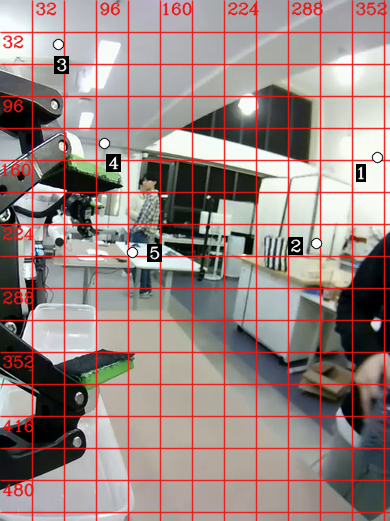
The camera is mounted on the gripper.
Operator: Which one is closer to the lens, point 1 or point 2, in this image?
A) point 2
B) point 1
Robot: B
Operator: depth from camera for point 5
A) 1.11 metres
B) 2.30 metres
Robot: B
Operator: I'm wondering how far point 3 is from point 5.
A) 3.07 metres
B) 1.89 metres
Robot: B
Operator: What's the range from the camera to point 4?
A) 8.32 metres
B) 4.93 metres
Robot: B
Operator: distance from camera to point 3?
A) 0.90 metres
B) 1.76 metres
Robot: B
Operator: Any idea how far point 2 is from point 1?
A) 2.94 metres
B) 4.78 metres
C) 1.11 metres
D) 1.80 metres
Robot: D
